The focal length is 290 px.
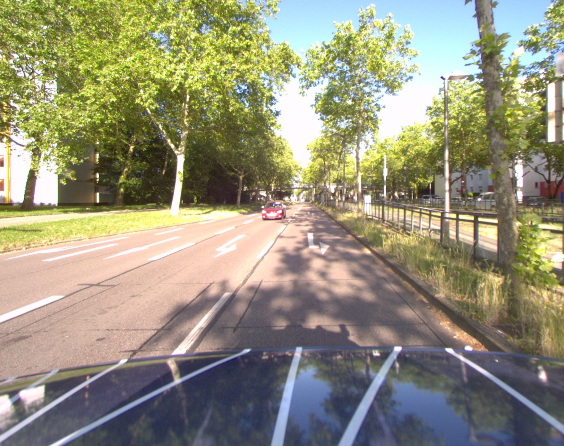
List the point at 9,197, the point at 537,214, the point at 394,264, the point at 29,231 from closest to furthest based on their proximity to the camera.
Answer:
1. the point at 394,264
2. the point at 29,231
3. the point at 537,214
4. the point at 9,197

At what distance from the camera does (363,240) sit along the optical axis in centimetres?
990

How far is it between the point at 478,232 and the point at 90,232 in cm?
1534

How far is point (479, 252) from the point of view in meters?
5.55

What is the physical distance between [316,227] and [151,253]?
28.7ft

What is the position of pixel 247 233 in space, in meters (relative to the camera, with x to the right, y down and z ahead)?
(-1.68, 0.50, 14.70)

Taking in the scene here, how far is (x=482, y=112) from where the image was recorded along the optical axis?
12.2 feet

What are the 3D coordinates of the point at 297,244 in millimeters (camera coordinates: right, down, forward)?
(585, 768, 10854)

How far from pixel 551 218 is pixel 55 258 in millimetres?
22909

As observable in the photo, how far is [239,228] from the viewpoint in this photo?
17.7 metres

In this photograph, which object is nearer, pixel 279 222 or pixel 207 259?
pixel 207 259

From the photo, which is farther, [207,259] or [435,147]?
[435,147]

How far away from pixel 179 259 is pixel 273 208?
13959mm

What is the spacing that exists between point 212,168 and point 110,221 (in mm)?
38446

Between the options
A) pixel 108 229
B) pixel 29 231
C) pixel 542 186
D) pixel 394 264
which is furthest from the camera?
pixel 542 186

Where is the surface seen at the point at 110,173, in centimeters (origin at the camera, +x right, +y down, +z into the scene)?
(-2083, -610, 3669)

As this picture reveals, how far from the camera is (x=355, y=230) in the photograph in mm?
12014

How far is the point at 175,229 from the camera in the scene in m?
17.9

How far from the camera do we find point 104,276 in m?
7.31

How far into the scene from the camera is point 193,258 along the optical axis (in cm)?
911

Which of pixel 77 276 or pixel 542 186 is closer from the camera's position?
pixel 77 276

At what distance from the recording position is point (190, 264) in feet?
27.1

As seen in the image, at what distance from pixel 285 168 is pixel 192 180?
1798 centimetres
